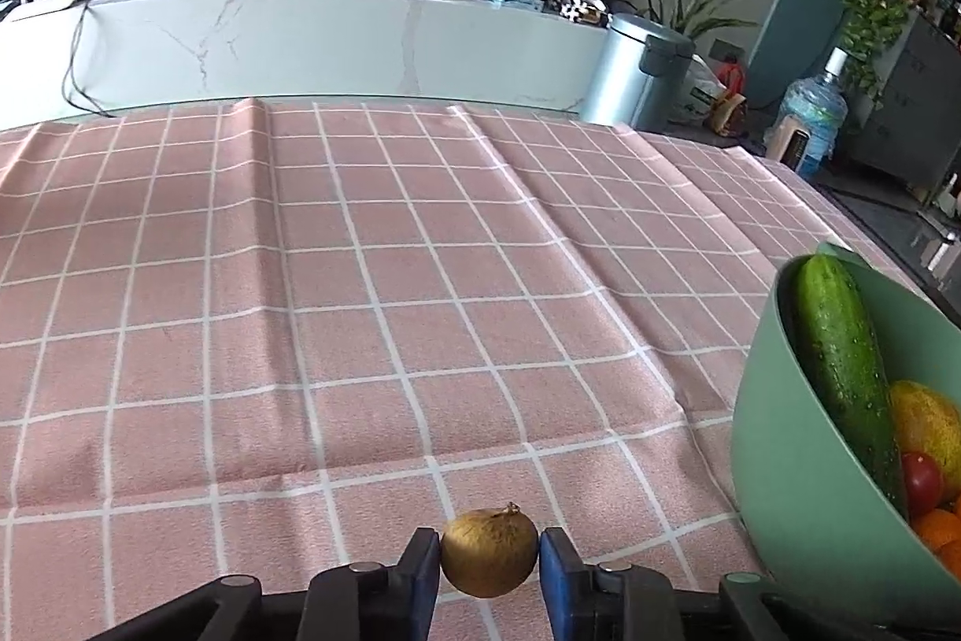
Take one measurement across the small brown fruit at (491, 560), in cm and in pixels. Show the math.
True size ≈ 2.3 cm
Edge pixels: (481, 509), (498, 595)
Apparent size = √((498 − 481)² + (595 − 509)²) = 88 px
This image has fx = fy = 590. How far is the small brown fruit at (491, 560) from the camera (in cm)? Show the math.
Distance from the camera = focal length × true size / apparent size = 590 × 2.3 / 88 = 15.4 cm
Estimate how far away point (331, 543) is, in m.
0.18
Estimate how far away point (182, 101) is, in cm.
123.6
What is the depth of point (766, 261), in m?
0.39
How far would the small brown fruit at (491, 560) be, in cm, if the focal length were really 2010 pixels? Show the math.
Distance from the camera = focal length × true size / apparent size = 2010 × 2.3 / 88 = 52.5 cm
